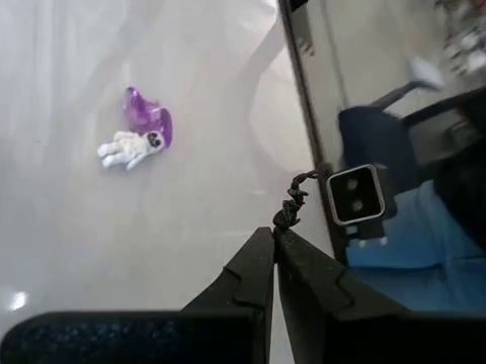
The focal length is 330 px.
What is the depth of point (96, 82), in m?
0.177
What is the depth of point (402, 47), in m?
2.858
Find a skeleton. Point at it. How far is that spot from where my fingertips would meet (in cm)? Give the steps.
Where the fingertips would meet: at (276, 242), depth ≈ 11.0 cm
Skeleton: at (132, 147), depth ≈ 17.1 cm
Ahead = object depth − fingertip depth = 17.1 − 11.0 = 6.1 cm
Right of the fingertips ≈ -6.9 cm
Down from the fingertips ≈ -3.9 cm
Straight-line distance = √(ahead² + right² + down²) = √(6.1² + (-6.9)² + (-3.9)²) = 10.0 cm
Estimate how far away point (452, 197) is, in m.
0.720
